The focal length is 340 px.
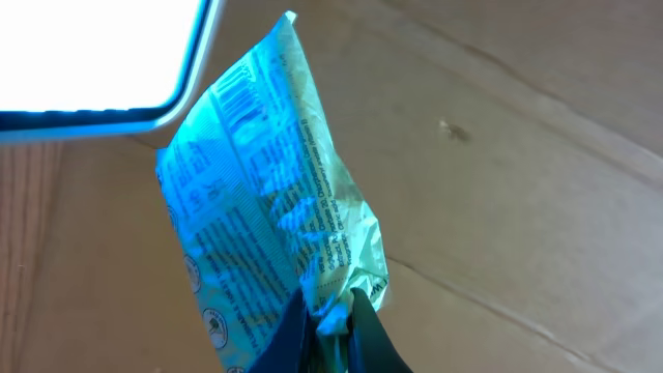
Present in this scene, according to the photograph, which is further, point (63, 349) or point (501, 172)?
point (63, 349)

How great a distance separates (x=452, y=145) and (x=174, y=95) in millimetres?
166

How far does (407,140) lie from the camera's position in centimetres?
22.2

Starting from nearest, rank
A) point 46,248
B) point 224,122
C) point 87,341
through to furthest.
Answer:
point 224,122 → point 46,248 → point 87,341

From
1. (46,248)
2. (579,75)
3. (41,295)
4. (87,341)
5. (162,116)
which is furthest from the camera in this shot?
(87,341)

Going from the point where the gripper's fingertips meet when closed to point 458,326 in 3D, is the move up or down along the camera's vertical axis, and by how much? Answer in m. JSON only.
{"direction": "down", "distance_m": 0.076}

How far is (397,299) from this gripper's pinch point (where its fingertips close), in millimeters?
184

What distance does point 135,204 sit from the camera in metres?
0.258

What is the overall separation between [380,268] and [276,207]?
0.118 ft

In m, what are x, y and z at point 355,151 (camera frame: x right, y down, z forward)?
(0.018, -0.022, 0.228)

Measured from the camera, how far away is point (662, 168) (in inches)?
8.35

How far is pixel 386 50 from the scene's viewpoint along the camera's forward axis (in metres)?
0.206

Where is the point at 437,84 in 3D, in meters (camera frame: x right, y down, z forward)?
(0.068, -0.063, 0.209)

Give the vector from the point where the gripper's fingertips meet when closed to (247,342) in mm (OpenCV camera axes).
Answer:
(-26, 16, 13)

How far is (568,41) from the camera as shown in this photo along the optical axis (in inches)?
7.69

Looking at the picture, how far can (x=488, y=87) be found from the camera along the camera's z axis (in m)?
0.207

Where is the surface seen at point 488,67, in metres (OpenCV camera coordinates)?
(0.097, -0.071, 0.203)

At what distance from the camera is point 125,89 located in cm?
12.9

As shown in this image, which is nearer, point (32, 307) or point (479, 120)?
point (479, 120)

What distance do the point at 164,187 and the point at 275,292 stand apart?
0.212ft

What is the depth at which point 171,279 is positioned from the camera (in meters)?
0.278

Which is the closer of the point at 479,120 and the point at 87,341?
the point at 479,120

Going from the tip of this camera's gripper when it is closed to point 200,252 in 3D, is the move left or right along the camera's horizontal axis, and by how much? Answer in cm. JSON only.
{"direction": "left", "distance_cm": 4.5}

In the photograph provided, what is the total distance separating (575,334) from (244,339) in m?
0.269

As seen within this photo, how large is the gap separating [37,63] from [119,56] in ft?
0.083

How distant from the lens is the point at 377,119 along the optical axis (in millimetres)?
220

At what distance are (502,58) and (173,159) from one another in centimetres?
19.2
